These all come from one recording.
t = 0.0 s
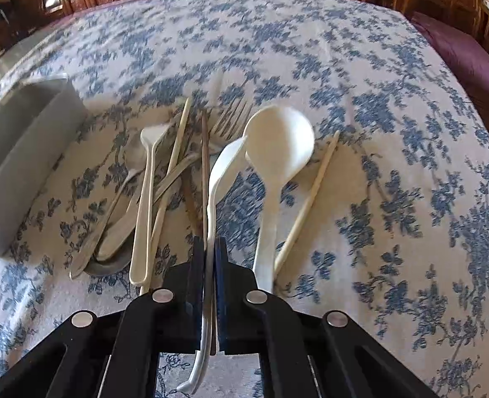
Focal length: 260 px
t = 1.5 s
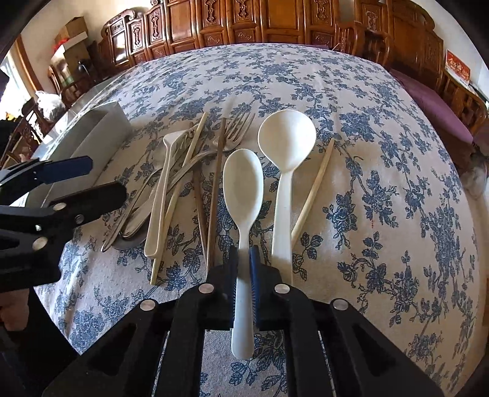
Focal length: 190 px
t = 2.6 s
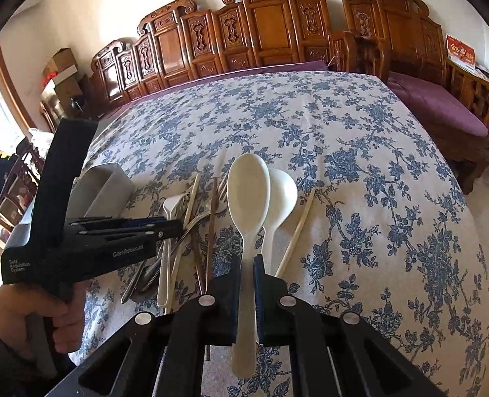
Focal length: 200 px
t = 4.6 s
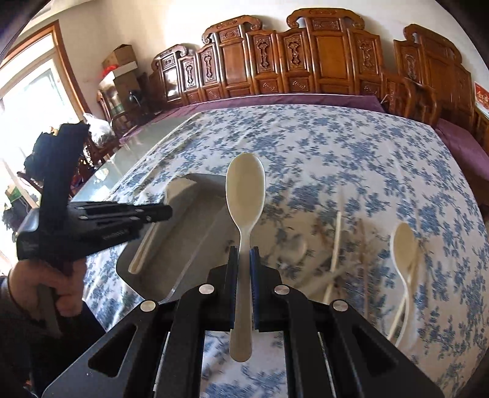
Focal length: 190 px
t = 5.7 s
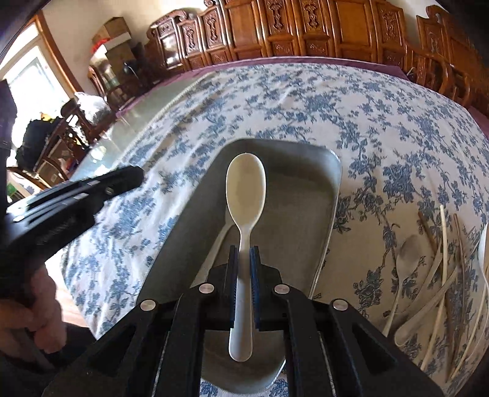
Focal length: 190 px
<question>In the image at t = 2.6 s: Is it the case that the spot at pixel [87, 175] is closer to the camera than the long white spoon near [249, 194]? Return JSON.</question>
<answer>{"answer": false}</answer>
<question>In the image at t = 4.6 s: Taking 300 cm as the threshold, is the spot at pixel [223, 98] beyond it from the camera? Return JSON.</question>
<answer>{"answer": false}</answer>
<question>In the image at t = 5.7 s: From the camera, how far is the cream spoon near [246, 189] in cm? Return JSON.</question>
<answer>{"answer_cm": 14.7}</answer>
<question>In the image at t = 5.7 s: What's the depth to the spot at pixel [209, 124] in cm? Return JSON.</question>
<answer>{"answer_cm": 33.8}</answer>
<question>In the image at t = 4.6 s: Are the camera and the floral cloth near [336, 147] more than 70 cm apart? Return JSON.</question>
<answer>{"answer": false}</answer>
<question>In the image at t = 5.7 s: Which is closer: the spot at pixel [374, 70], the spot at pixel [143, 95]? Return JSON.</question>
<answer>{"answer": "spot at pixel [374, 70]"}</answer>
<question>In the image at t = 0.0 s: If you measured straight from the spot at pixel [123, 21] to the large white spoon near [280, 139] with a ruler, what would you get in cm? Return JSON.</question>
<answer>{"answer_cm": 52.1}</answer>
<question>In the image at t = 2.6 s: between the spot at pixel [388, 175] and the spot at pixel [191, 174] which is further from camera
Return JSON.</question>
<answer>{"answer": "spot at pixel [191, 174]"}</answer>
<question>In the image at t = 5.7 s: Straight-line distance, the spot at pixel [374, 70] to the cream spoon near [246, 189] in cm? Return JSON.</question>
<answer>{"answer_cm": 104.3}</answer>
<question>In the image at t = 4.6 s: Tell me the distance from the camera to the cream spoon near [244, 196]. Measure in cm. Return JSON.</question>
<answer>{"answer_cm": 14.6}</answer>
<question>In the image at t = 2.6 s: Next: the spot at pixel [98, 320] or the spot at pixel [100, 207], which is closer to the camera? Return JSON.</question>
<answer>{"answer": "spot at pixel [98, 320]"}</answer>
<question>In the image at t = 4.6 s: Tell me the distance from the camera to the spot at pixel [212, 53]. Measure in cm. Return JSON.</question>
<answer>{"answer_cm": 113.5}</answer>
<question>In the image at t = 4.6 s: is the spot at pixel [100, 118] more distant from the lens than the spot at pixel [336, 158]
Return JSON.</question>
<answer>{"answer": true}</answer>
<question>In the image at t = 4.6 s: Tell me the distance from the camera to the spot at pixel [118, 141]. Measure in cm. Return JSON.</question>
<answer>{"answer_cm": 147.8}</answer>
